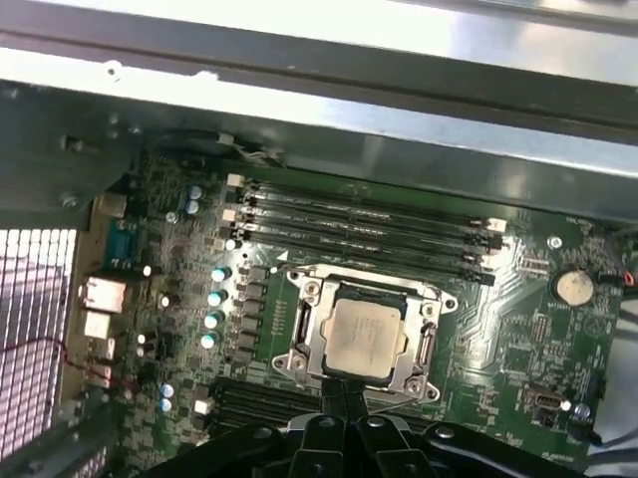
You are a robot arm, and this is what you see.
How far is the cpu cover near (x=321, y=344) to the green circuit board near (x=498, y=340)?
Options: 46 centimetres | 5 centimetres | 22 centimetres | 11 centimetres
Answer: 11 centimetres
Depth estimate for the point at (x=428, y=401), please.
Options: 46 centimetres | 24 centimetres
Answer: 24 centimetres
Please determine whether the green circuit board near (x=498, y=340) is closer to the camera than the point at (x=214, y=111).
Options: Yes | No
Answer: No
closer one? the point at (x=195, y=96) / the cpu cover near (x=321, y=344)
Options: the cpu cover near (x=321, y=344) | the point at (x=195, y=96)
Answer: the point at (x=195, y=96)
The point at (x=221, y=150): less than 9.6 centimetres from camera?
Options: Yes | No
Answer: No
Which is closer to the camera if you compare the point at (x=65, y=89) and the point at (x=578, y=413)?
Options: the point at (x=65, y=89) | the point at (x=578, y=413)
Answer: the point at (x=65, y=89)
